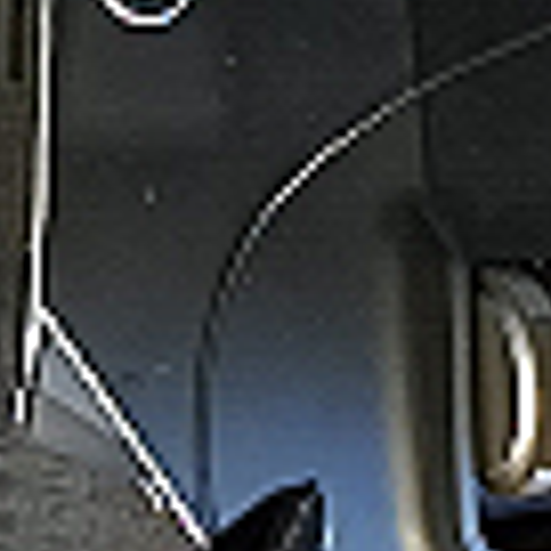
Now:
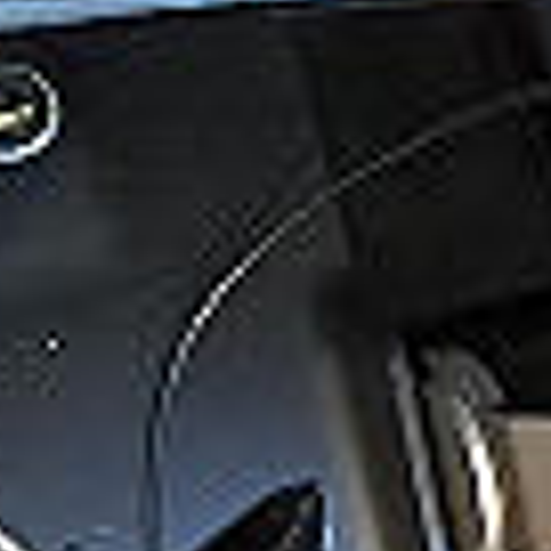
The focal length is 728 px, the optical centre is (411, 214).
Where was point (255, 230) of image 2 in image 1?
[343, 137]
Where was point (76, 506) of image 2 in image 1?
[142, 342]
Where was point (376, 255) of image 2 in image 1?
[447, 190]
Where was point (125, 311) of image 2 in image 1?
[216, 181]
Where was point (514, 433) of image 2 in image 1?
out of view
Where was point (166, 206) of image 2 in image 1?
[268, 97]
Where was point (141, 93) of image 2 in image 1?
out of view
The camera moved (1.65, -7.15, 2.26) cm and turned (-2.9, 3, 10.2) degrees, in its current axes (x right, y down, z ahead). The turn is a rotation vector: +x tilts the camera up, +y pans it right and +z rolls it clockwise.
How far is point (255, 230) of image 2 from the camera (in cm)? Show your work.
Same point in image 1: (343, 137)
Lens distortion: small
Corrected for the turn = (343, 137) rotated by (2.9, -3, -10.2) degrees = (288, 116)
Disparity in y = 116 - 230 = -114 px
Pixels from centre = 116 - 214 = -98 px
Depth = (focal length * move down - pixels from centre * move ahead) / disparity = (728 * (-7.15) - (-98) * 2.26) / (-114) = (-5205.2 - (-221.48)) / (-114) = -4983.72 / (-114) = 43.7 cm
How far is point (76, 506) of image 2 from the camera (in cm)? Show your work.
Same point in image 1: (142, 342)
Lens distortion: small
Corrected for the turn = (142, 342) rotated by (2.9, -3, -10.2) degrees = (125, 356)
Disparity in y = 356 - 506 = -150 px
Pixels from centre = 356 - 214 = 142 px
Depth = (focal length * move down - pixels from centre * move ahead) / disparity = (728 * (-7.15) - 142 * 2.26) / (-150) = (-5205.2 - 320.92) / (-150) = -5526.12 / (-150) = 36.8 cm
